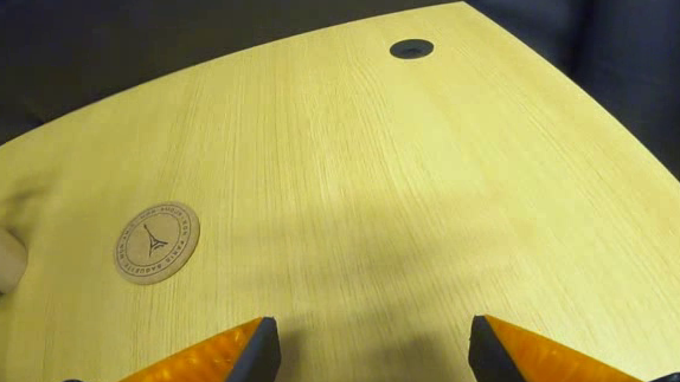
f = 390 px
The spot at pixel (487, 77) lies at roughly 37 cm from the camera.
From the lens, the coaster near (156, 244) is about 31 cm away.
The distance between the lens and the spot at pixel (309, 24) is 50 cm.
Along the camera's viewing axis, the spot at pixel (607, 316) is 18 cm out.
The spot at pixel (199, 175) lies at roughly 36 cm from the camera.
